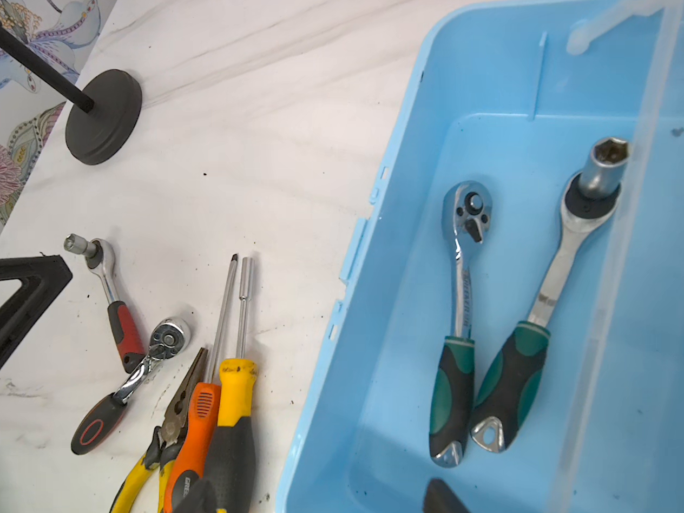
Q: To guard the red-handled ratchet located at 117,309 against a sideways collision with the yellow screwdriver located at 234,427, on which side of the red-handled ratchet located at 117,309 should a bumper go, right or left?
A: right
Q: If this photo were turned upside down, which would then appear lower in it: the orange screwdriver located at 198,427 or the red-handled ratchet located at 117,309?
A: the red-handled ratchet
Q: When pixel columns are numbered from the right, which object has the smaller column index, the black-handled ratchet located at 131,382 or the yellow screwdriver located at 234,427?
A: the yellow screwdriver
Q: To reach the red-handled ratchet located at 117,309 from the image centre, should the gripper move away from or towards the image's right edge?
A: away from
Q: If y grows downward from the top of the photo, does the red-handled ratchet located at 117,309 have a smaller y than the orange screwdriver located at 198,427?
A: yes
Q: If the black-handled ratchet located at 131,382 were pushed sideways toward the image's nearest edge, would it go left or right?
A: left
